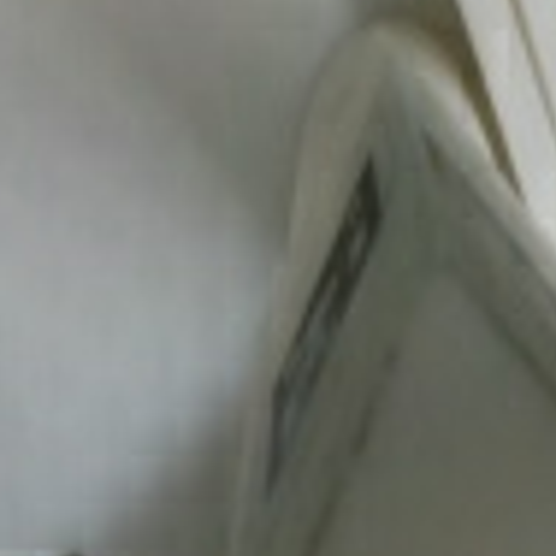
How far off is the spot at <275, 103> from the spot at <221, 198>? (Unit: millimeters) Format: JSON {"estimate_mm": 13}
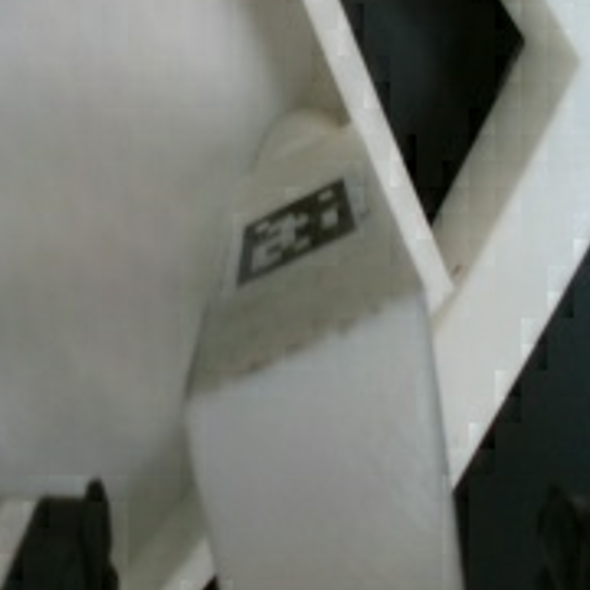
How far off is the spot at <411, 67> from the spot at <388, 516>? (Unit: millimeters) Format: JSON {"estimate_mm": 86}
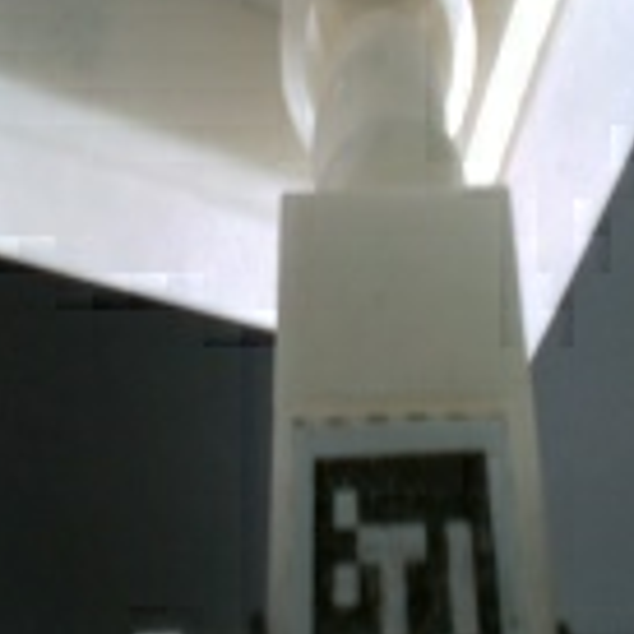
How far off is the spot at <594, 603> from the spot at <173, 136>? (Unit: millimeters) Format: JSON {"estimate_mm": 205}
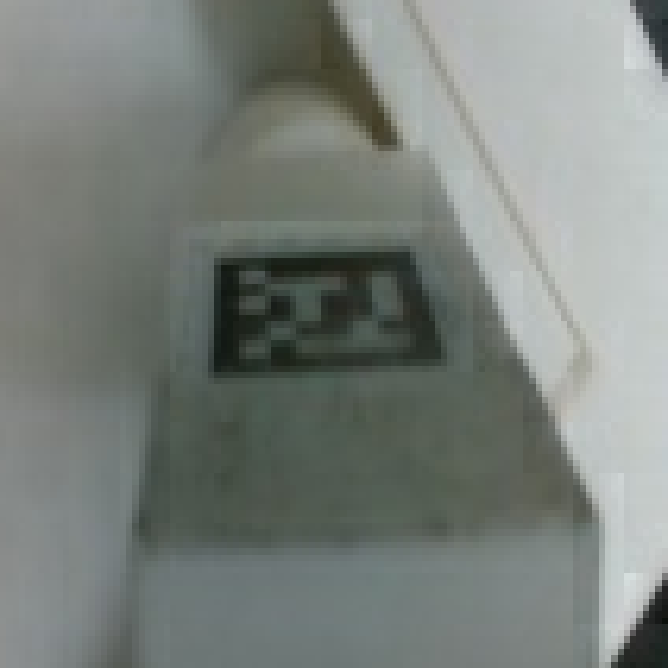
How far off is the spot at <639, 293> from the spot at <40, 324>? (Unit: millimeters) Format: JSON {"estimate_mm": 85}
